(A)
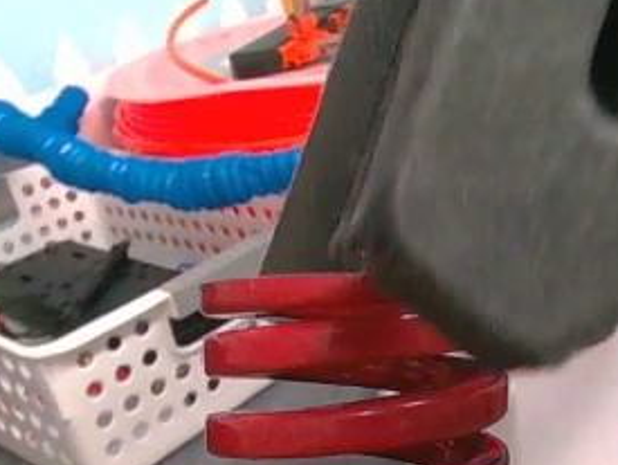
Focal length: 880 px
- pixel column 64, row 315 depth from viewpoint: 53 cm
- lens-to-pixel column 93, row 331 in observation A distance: 37 cm
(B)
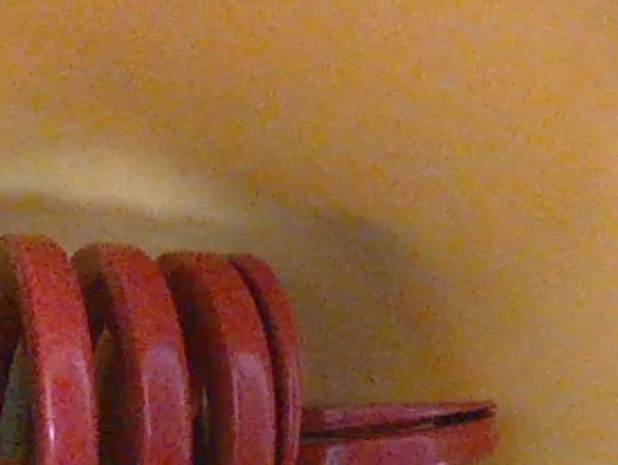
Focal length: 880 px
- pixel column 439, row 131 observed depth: 8 cm
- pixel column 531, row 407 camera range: 10 cm
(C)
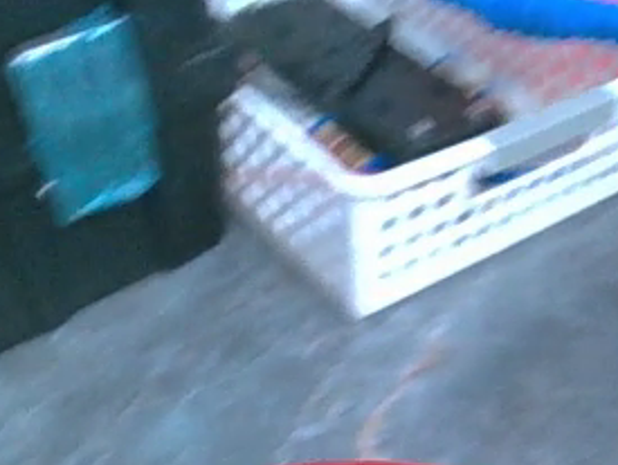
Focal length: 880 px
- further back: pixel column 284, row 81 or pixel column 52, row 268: pixel column 284, row 81
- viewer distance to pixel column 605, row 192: 47 cm
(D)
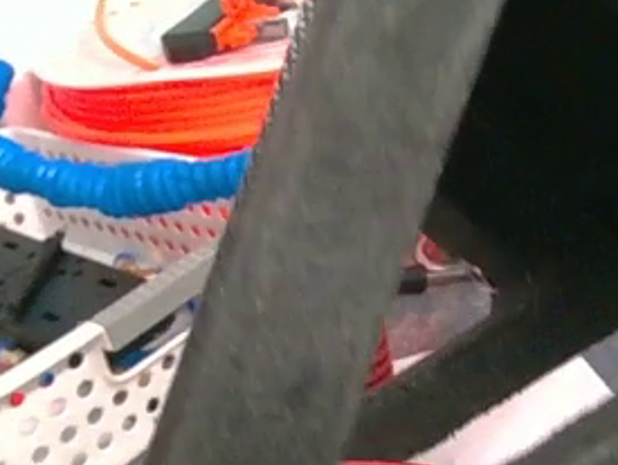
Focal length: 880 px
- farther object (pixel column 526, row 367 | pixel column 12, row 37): pixel column 12, row 37
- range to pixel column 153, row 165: 45 cm
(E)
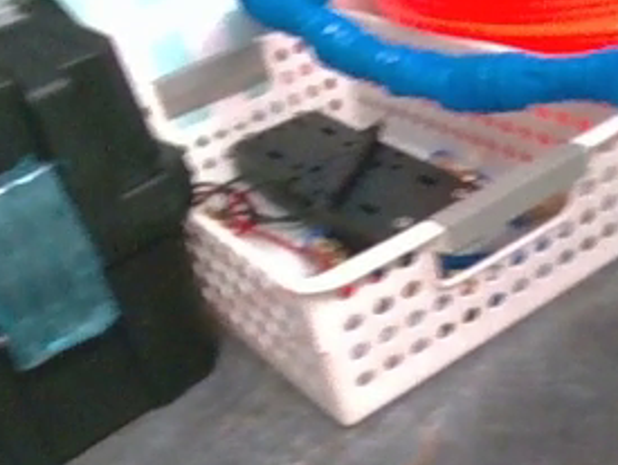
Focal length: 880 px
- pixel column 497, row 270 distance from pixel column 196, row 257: 15 cm
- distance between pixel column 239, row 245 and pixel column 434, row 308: 9 cm
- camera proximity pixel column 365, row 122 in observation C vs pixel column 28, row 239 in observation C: pixel column 28, row 239 in observation C
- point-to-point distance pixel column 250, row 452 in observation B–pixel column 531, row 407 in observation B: 4 cm
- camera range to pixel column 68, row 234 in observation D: 61 cm
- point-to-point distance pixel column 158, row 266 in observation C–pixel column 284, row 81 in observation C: 16 cm
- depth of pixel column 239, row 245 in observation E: 38 cm
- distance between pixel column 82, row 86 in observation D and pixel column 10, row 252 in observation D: 12 cm
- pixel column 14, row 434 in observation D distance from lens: 37 cm
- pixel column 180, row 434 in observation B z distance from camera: 7 cm
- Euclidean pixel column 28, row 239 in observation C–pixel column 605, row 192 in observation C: 29 cm
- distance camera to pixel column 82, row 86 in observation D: 58 cm
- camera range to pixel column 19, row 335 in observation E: 36 cm
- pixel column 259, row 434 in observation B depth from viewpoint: 7 cm
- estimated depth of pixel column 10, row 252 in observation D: 61 cm
